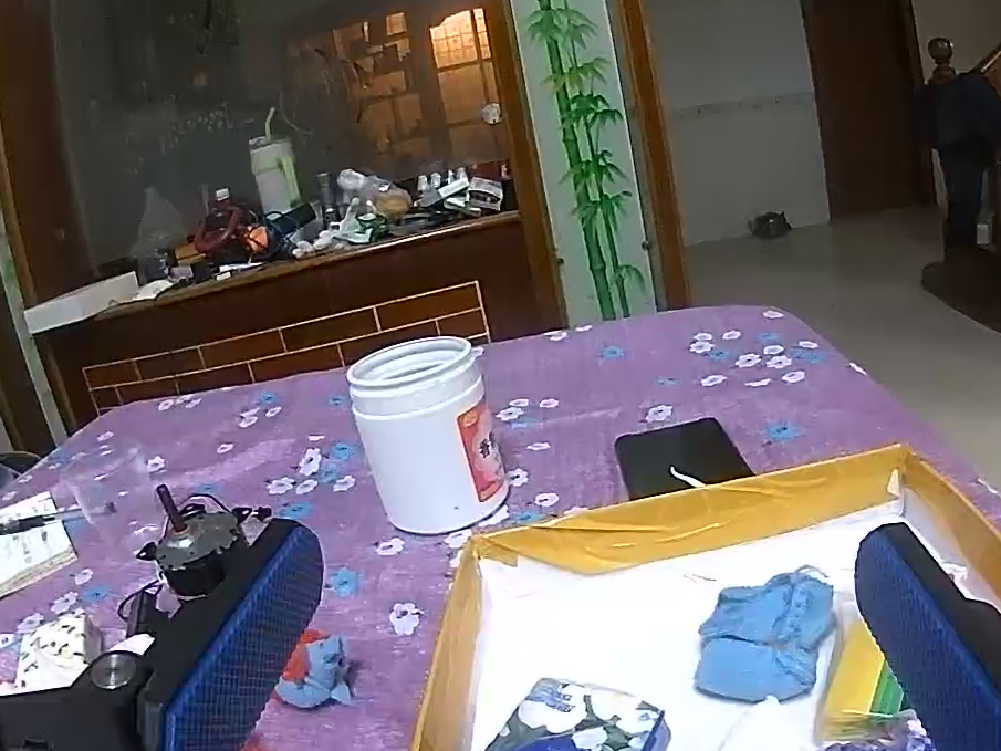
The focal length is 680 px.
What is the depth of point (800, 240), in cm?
439.5
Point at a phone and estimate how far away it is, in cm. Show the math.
Position in the image: (691, 454)
Edge pixels: (621, 469), (734, 445)
Apparent size = sqrt((734 - 621)^2 + (469 - 445)^2) = 116 px
Physical size: about 7.9 cm
Depth = focal length * physical size / apparent size = 680 * 7.9 / 116 = 46.3 cm
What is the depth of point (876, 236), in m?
4.21
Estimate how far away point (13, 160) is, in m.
1.18
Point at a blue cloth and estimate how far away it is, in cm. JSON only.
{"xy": [760, 638], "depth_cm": 23.7}
